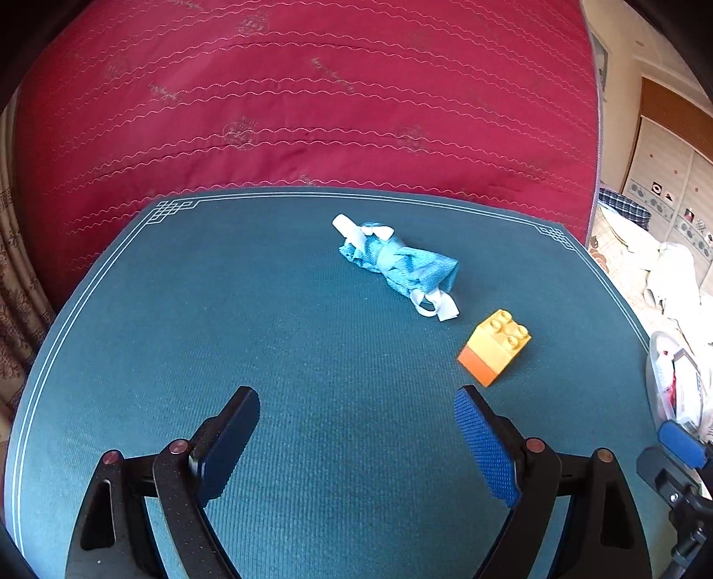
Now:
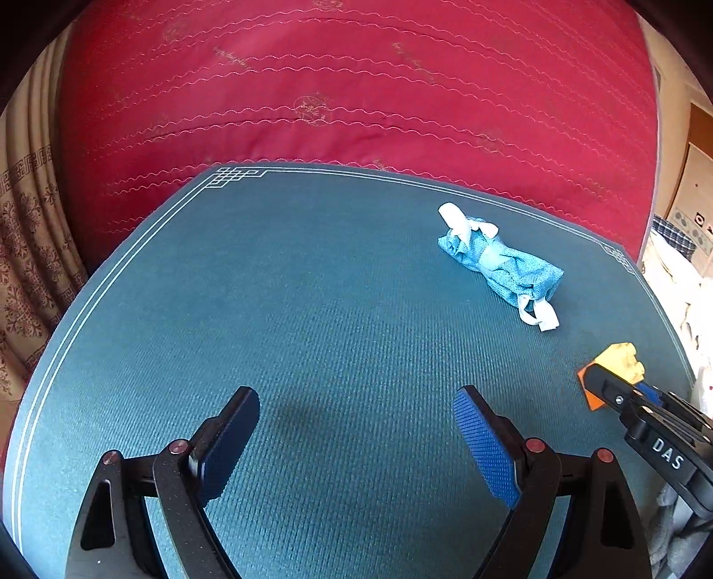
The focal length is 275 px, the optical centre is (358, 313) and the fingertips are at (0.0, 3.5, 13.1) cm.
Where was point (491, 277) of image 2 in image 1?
[388, 276]
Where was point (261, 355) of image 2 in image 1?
[197, 371]
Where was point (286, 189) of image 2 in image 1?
[216, 216]
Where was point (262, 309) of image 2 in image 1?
[194, 330]
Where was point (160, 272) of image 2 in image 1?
[111, 306]
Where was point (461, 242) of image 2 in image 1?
[355, 249]
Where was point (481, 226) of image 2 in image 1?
[375, 231]
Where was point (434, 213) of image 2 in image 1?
[331, 225]
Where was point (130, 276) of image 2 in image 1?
[88, 312]
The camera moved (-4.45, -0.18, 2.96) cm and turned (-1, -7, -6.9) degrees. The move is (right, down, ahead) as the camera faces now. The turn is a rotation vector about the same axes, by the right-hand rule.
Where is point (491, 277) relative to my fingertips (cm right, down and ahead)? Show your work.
Match in image 1: (388, 276)
Lens distortion: too large to triangulate
Estimated depth ≈ 19.5 cm
Right of the camera ≈ 10.3 cm
Down from the camera ≈ -2.8 cm
From the fingertips = (right, down, depth) - fingertips = (10.3, -2.8, 19.5) - (0.0, 3.5, 13.1) = (10.3, -6.3, 6.4) cm
Between the fingers? no
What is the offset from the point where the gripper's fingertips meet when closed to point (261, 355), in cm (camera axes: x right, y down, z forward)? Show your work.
Match in image 1: (197, 371)
Lens distortion: too large to triangulate
Estimated depth ≈ 14.9 cm
Right of the camera ≈ -5.5 cm
Down from the camera ≈ 2.4 cm
From the fingertips = (right, down, depth) - fingertips = (-5.5, 2.4, 14.9) - (0.0, 3.5, 13.1) = (-5.5, -1.1, 1.8) cm
Between the fingers? no
